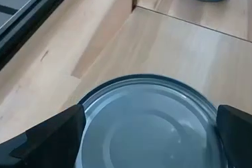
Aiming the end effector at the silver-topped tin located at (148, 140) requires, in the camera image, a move down.
